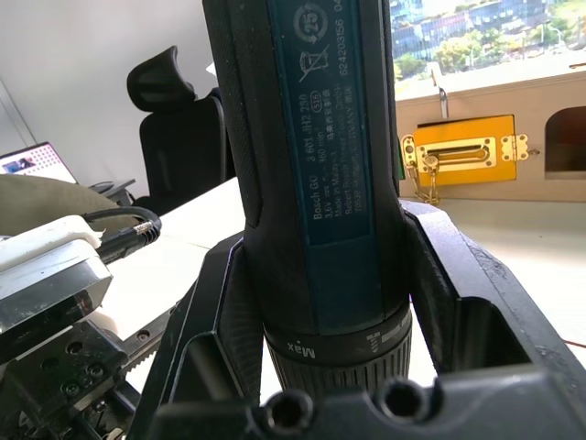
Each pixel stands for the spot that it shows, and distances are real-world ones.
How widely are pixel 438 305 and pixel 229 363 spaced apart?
38 millimetres

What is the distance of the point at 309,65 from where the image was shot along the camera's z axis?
0.200 feet

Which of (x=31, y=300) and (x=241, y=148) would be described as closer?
(x=241, y=148)

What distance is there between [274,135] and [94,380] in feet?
0.463

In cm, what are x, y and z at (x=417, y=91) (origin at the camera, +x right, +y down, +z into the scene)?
(12.2, -12.3, 35.0)

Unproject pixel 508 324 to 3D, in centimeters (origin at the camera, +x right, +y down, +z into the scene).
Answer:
(3.3, 1.7, 5.5)

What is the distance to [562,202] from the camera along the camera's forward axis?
1.154ft

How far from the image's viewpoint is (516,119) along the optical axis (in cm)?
33.2

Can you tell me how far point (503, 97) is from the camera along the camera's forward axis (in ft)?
1.068

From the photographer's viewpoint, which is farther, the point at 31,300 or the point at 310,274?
the point at 31,300

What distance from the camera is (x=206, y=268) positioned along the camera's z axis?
0.251 feet

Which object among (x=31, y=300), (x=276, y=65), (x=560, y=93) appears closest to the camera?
(x=276, y=65)

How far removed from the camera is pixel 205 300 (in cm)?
6.7

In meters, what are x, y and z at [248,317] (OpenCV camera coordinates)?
(-0.010, 0.022, 0.078)

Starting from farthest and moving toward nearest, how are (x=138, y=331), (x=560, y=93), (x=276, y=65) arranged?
(x=560, y=93) → (x=138, y=331) → (x=276, y=65)

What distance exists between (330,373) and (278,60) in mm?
66

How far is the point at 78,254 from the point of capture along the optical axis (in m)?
0.127

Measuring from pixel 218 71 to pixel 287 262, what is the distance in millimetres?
39

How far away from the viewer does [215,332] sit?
0.061m

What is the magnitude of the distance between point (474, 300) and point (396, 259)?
2.0 cm

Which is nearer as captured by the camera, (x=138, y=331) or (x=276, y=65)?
(x=276, y=65)

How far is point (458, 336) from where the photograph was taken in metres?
0.060

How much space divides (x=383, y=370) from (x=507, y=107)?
13.11 inches
